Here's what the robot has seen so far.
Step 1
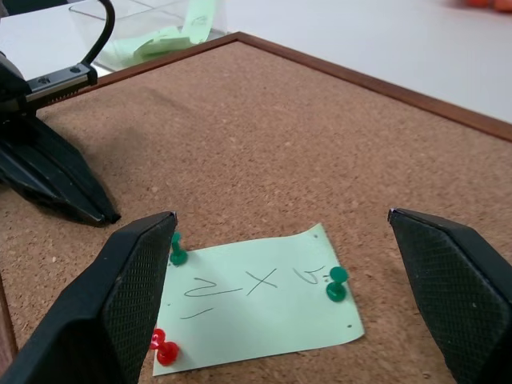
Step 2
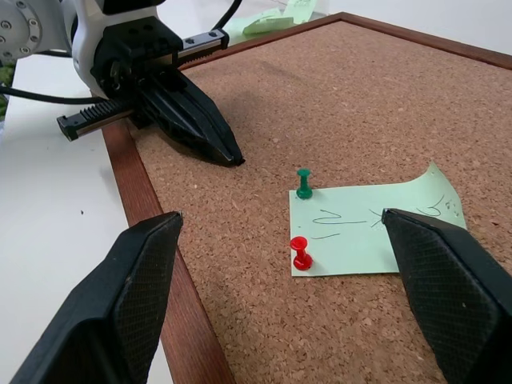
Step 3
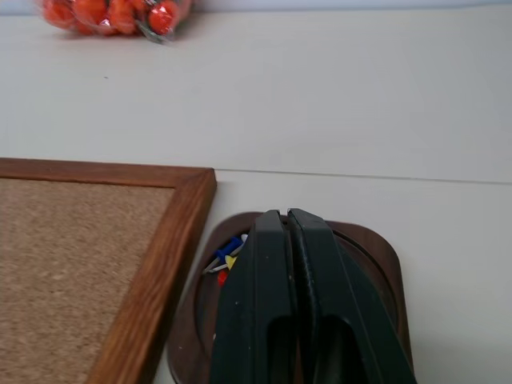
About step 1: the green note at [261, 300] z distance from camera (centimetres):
12
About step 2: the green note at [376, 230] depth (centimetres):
14
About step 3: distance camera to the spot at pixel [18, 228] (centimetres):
17
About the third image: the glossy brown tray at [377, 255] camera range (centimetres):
14
